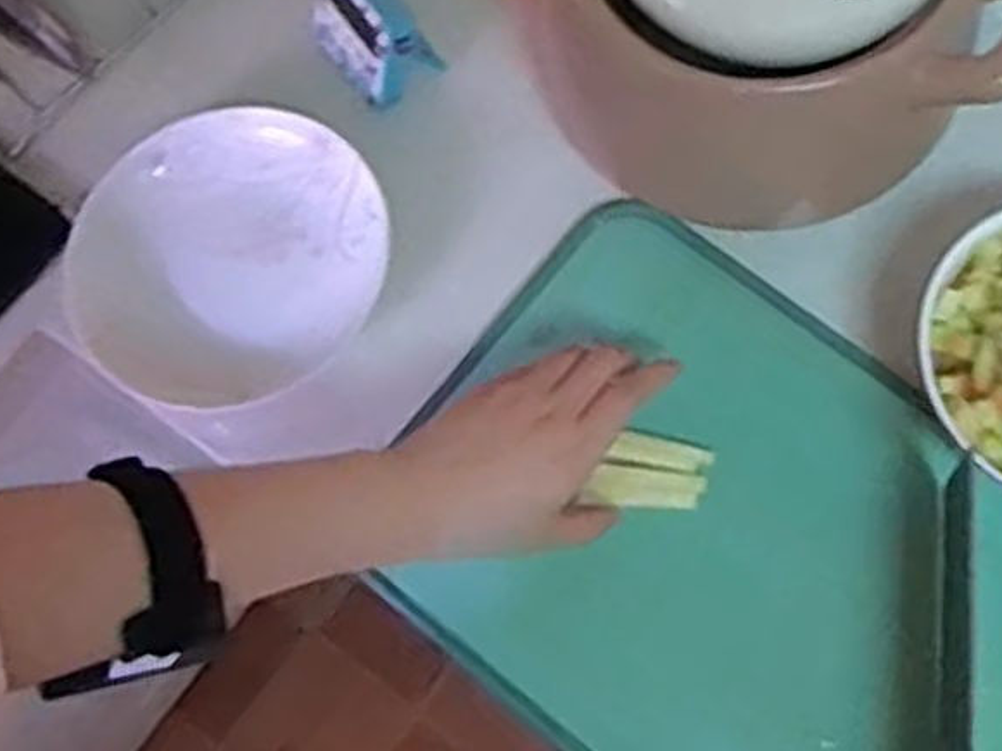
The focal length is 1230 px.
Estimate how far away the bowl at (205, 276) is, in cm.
67.4
